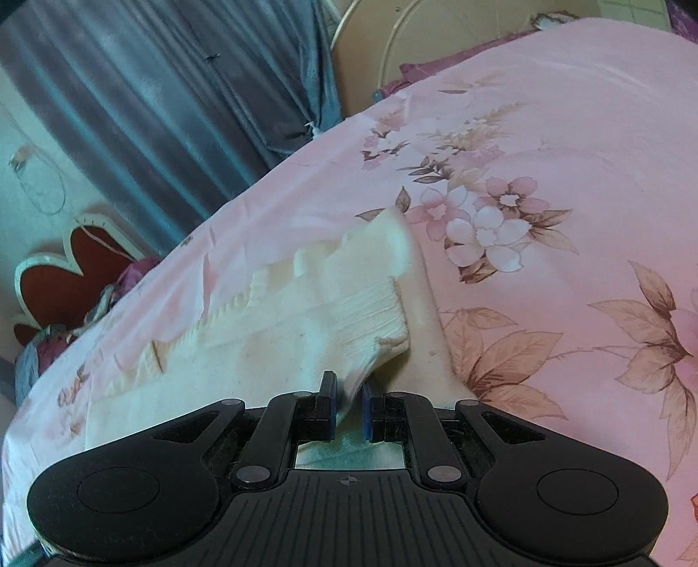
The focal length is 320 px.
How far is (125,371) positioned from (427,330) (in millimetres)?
344

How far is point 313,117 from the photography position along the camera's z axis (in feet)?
4.15

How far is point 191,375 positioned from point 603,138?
1.293 ft

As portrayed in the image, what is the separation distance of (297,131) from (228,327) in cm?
130.8

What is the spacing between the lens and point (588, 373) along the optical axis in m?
0.12

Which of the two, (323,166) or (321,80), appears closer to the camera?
(323,166)

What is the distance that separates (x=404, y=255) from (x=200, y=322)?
19.7cm

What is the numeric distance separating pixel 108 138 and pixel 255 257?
53.82 inches

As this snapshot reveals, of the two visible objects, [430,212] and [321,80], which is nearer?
[430,212]

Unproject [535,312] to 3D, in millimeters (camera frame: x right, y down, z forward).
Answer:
(98, 5, 151)

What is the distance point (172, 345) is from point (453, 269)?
0.27 metres

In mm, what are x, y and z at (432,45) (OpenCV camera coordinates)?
(396, -1221, 1147)

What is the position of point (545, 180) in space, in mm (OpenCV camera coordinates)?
(143, -88, 192)

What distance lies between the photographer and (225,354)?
9.00 inches

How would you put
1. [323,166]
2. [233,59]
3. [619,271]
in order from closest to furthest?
[619,271] < [323,166] < [233,59]

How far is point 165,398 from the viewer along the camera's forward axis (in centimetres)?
24.3

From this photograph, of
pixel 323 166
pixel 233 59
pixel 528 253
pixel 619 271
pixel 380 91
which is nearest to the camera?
pixel 619 271

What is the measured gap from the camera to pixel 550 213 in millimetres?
177

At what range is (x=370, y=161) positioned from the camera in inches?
12.50

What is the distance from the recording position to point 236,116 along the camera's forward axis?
1160mm

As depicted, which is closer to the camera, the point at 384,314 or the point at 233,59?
the point at 384,314

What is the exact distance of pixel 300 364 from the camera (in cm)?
16.7

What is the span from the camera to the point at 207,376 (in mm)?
227
